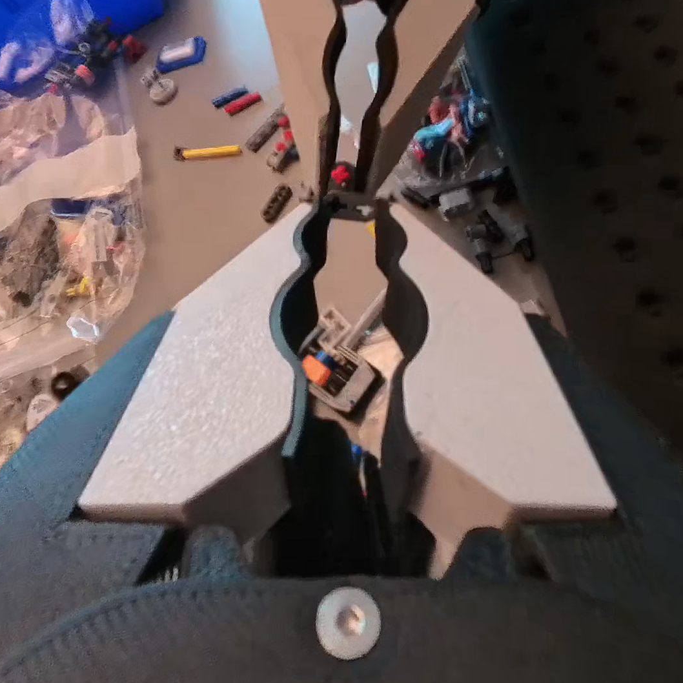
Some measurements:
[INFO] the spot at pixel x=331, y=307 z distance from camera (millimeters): 240
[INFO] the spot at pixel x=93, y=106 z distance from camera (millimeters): 338
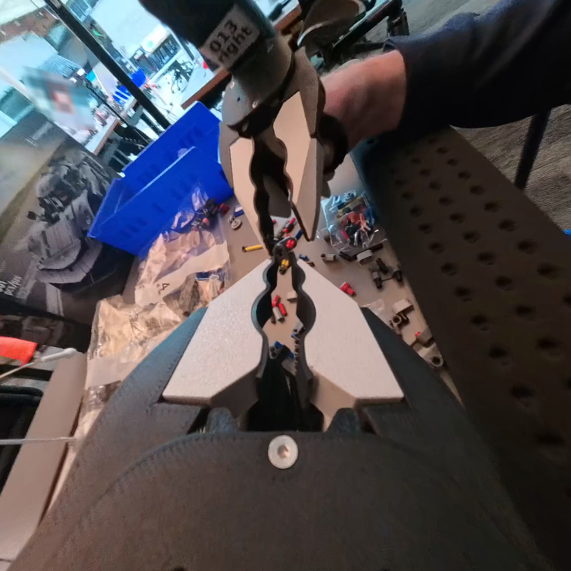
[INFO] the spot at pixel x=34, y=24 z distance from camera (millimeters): 3979
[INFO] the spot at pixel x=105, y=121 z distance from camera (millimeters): 2449
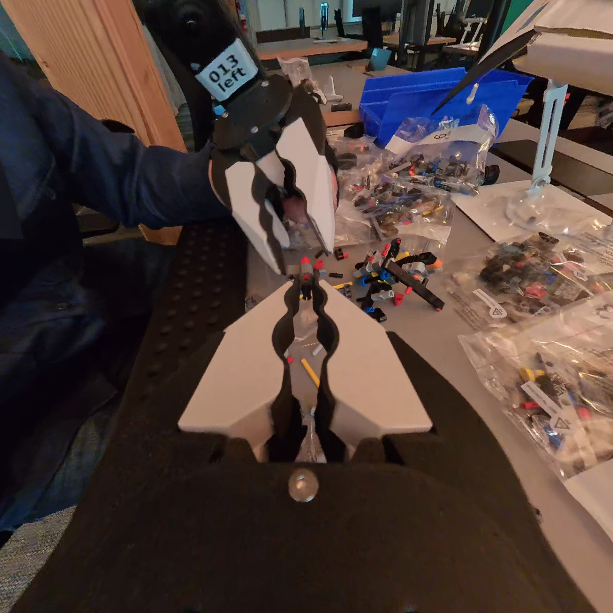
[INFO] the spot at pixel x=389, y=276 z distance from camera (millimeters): 239
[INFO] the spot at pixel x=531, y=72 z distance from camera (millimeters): 314
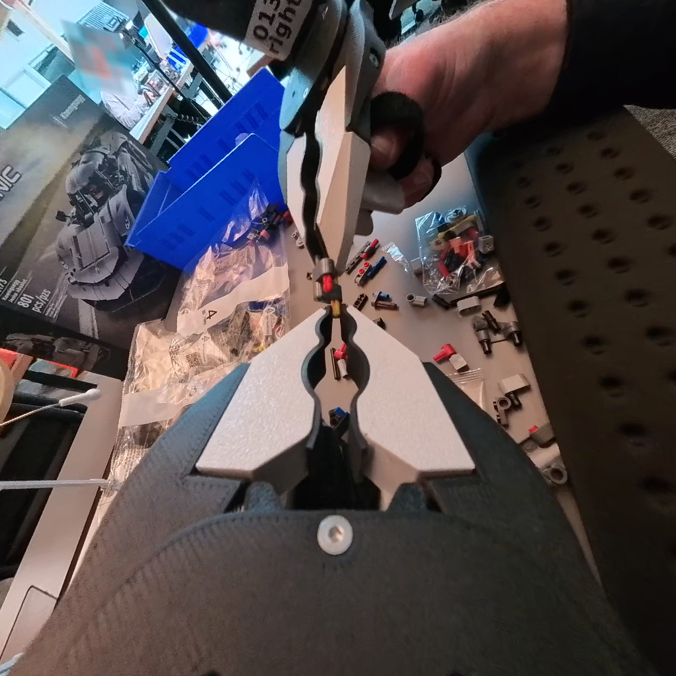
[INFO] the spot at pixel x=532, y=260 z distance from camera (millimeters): 178
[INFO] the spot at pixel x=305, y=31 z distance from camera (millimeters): 176
